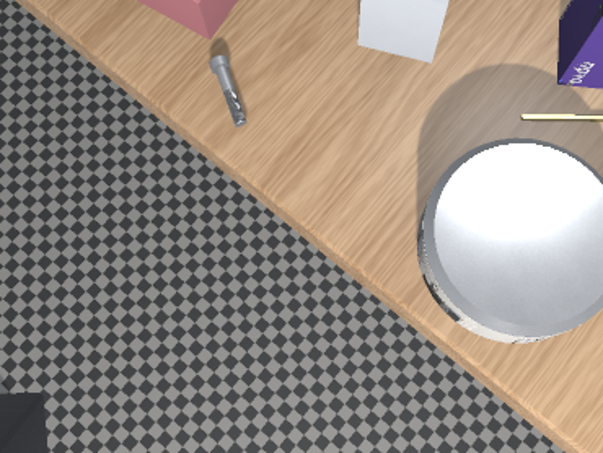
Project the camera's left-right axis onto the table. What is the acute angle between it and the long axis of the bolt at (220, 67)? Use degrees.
70
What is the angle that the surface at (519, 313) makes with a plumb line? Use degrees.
90
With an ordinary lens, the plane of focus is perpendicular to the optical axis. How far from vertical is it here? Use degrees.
76
